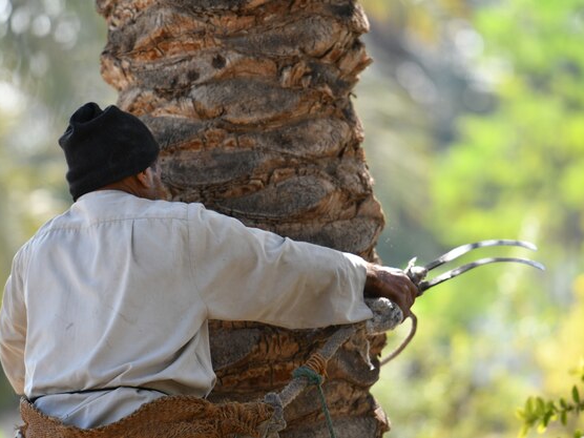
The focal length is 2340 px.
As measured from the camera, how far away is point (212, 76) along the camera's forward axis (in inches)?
303

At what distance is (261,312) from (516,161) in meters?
56.3

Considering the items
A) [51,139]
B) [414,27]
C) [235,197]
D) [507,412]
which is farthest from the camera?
[51,139]

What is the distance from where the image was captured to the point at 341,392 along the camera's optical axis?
7734 mm

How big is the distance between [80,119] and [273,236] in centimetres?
68

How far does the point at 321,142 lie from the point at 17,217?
2843 centimetres

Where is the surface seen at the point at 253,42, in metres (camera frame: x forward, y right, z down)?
(7.75, -0.13, -0.58)

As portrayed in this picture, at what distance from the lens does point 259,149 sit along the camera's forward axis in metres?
7.68

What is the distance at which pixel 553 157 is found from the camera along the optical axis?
202ft

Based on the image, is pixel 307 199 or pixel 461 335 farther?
pixel 461 335

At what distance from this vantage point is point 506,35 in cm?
6031

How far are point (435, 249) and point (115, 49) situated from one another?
209ft

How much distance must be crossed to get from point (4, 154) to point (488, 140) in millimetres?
24059

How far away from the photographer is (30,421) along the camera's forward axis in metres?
6.50

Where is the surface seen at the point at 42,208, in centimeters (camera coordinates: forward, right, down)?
(3744, -399, -17)

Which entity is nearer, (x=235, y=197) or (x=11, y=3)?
(x=235, y=197)

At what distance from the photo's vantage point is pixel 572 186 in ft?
195

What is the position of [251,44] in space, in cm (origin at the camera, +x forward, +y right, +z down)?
(774, -13, -58)

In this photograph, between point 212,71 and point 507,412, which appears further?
point 507,412

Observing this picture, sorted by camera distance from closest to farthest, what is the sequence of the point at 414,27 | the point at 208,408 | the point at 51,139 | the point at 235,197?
the point at 208,408 < the point at 235,197 < the point at 414,27 < the point at 51,139

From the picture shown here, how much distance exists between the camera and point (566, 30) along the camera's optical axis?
56847 mm

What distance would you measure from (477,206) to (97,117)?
5818 centimetres

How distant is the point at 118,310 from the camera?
20.9 ft
